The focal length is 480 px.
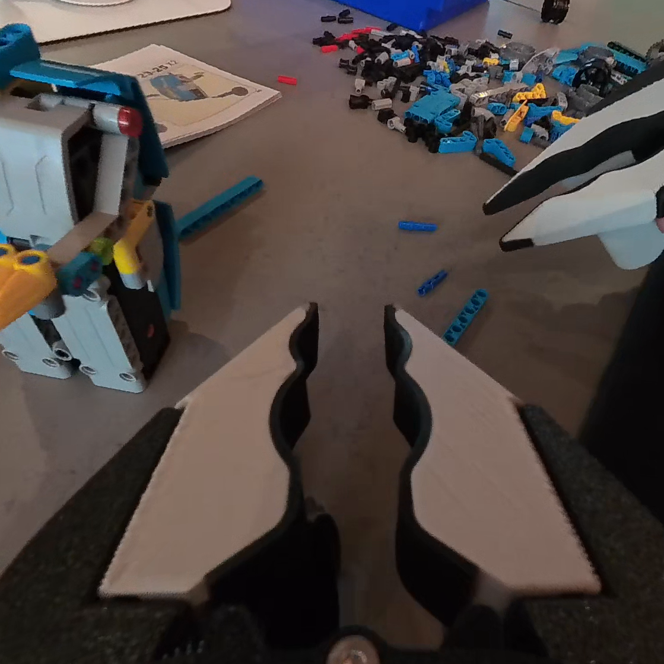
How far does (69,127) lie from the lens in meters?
0.14

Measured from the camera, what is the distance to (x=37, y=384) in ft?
0.70

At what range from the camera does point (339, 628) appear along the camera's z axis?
158 mm

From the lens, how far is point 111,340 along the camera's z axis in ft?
0.61

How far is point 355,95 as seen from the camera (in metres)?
0.40

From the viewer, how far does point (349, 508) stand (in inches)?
7.31

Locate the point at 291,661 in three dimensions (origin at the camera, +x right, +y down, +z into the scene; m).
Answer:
(-0.004, 0.036, 0.051)

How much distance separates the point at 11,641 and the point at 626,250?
260 mm

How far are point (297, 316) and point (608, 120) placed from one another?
198 mm

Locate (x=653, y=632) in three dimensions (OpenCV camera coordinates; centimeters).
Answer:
(3.9, 3.7, 5.4)

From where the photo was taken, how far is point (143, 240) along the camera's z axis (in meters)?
0.17

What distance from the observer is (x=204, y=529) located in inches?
2.76

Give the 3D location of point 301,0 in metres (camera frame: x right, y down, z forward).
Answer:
(-0.031, -0.367, 0.555)

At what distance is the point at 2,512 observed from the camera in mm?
177
